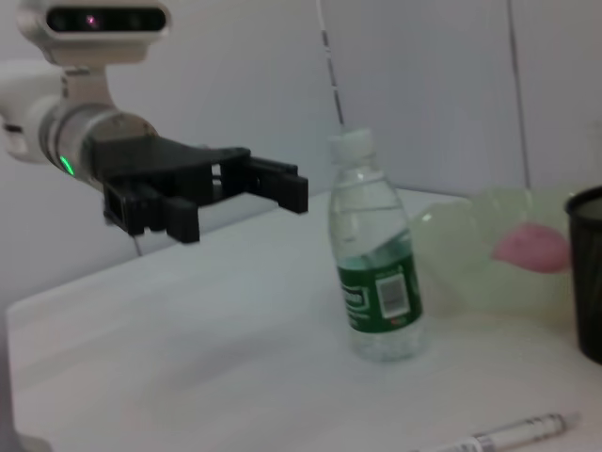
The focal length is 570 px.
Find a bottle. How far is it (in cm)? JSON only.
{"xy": [371, 240], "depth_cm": 40.4}
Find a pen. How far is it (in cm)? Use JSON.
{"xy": [531, 430], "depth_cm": 32.2}
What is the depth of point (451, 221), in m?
0.583
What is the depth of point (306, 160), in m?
1.003
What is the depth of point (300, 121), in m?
0.982
